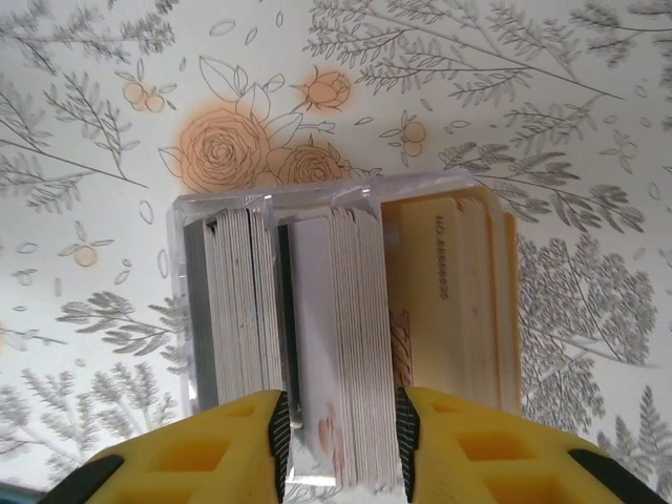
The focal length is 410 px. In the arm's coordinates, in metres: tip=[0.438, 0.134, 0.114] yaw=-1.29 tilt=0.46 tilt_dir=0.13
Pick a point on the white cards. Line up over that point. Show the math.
White cards: pixel (336, 315)
Spot straight below the gripper: (335, 369)
Error right in the image ≈ 0.001 m
Error up in the image ≈ 0.016 m
Image right, in the arm's axes = (cos(yaw), sin(yaw)) = (cos(-1.29), sin(-1.29)) = (0.277, -0.961)
Image up, in the arm's axes = (-sin(yaw), cos(yaw)) = (0.961, 0.277)
Move = error right * image right + error up * image up = 0.001 * (0.277, -0.961) + 0.016 * (0.961, 0.277) = (0.016, 0.003) m
New position = tip + move = (0.438, 0.134) + (0.016, 0.003) = (0.454, 0.137) m
Length of the move = sqrt(0.016^2 + 0.003^2) = 0.016 m
Lined up before the move (within 0.02 m)? 0.016 < 0.02, so yes
